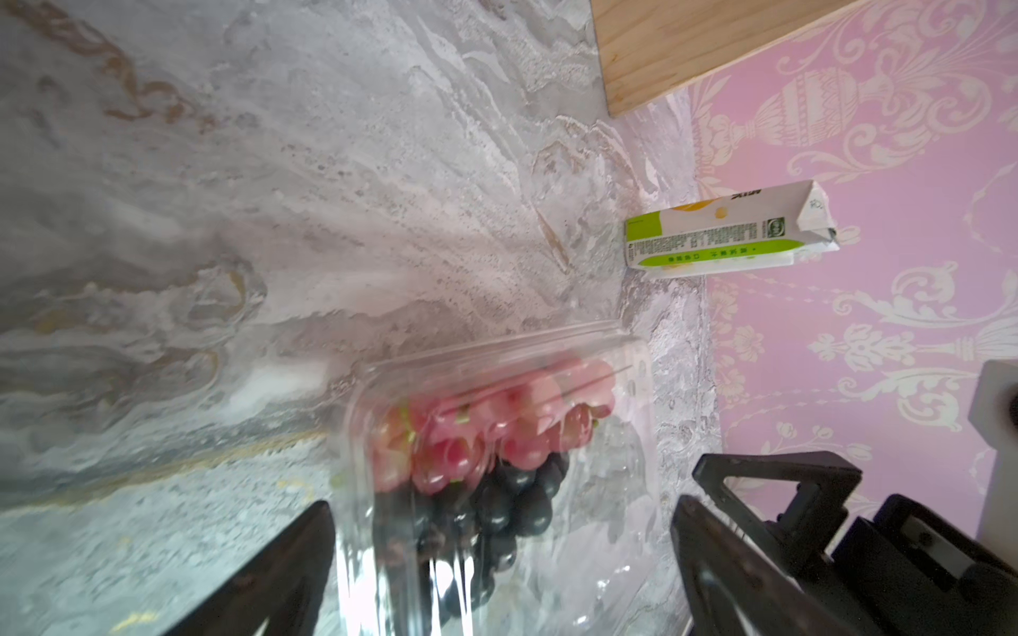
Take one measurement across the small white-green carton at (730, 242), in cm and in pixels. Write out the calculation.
True size: about 5.4 cm
Edges: (722, 197), (735, 270)
Apparent size = sqrt((735 - 722)^2 + (270 - 197)^2) = 74 px
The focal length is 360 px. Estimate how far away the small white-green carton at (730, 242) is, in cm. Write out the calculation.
Distance from the camera = focal length * true size / apparent size = 360 * 5.4 / 74 = 26.3 cm
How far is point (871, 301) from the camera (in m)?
0.43
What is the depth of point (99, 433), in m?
0.11
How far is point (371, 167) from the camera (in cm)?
16.8
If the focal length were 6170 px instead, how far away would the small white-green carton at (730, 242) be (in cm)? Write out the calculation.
Distance from the camera = focal length * true size / apparent size = 6170 * 5.4 / 74 = 450.2 cm
